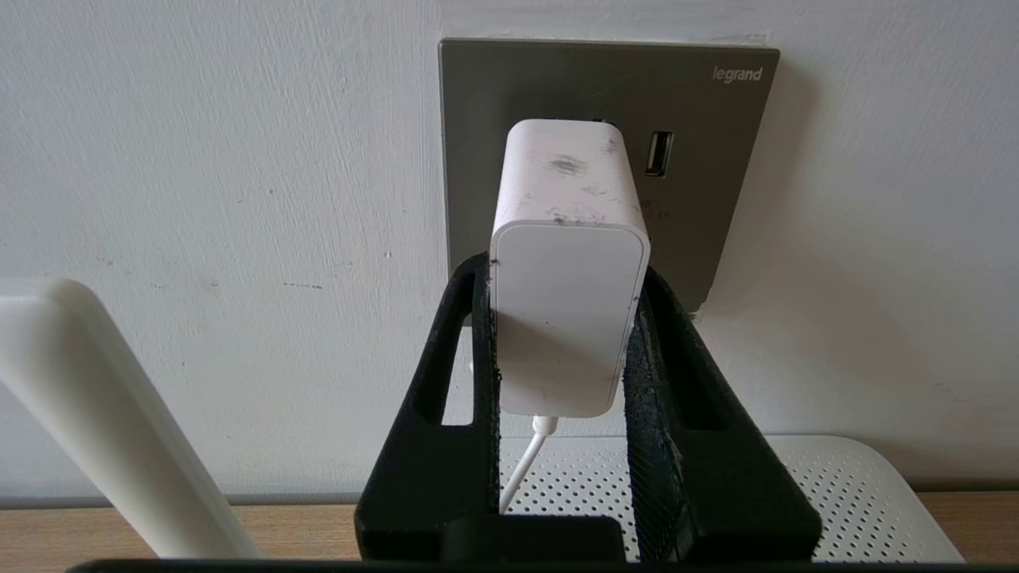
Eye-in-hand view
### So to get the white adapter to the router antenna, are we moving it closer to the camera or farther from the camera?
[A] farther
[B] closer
[B] closer

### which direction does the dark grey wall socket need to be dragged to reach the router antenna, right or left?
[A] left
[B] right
[A] left

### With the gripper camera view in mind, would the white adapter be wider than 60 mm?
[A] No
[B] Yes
[A] No

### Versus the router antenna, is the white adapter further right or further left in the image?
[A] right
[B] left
[A] right

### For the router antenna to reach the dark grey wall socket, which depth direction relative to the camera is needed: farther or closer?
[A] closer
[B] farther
[B] farther

